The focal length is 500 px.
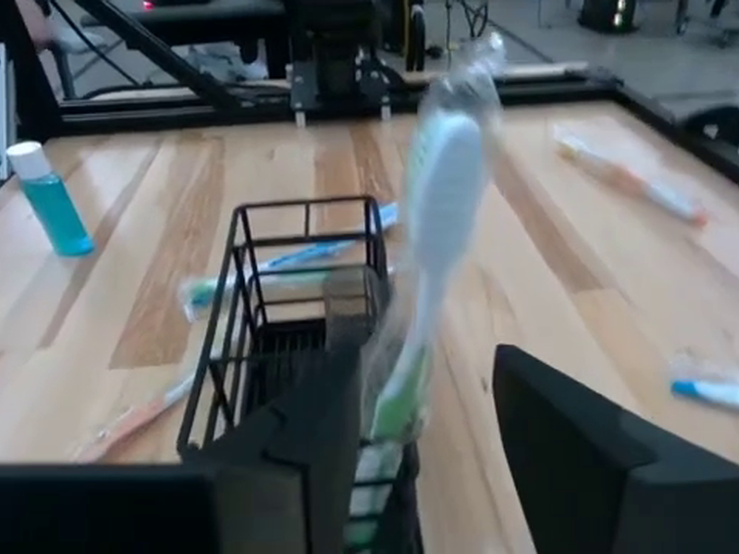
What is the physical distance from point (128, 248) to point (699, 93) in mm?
3882

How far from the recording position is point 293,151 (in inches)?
22.12

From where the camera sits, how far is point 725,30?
4165 mm

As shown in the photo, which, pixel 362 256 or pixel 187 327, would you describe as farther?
pixel 362 256

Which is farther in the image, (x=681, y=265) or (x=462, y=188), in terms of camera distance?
(x=681, y=265)

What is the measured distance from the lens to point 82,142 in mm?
603

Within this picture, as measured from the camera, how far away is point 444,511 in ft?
0.76

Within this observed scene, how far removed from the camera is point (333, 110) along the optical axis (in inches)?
24.38

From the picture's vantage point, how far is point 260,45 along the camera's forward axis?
1.01 m

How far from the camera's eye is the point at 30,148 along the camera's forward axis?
36.4 centimetres

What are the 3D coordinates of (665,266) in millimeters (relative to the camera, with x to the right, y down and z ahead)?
(226, -8, 373)

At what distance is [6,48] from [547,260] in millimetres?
604

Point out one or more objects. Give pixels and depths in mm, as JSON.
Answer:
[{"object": "wrapped toothbrush", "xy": [430, 200], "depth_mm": 98}]

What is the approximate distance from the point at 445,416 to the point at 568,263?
177mm

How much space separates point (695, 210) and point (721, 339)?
16.1cm

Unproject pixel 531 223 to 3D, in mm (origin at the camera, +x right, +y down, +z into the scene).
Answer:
(141, -46, 429)

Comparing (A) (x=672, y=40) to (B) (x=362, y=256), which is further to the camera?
(A) (x=672, y=40)

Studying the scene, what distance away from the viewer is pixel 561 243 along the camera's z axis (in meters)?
0.40
